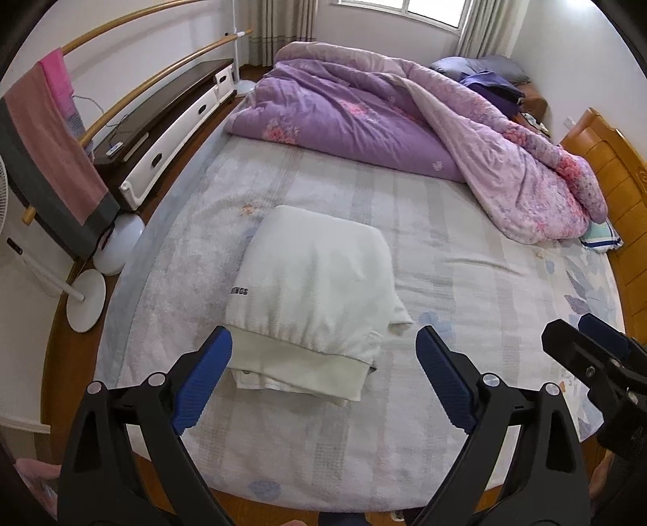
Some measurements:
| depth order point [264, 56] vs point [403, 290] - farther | point [264, 56] |
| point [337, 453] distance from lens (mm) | 345 |
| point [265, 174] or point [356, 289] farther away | point [265, 174] |
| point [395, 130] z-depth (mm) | 691 |
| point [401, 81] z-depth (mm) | 727 |
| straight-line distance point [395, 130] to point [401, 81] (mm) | 273 |
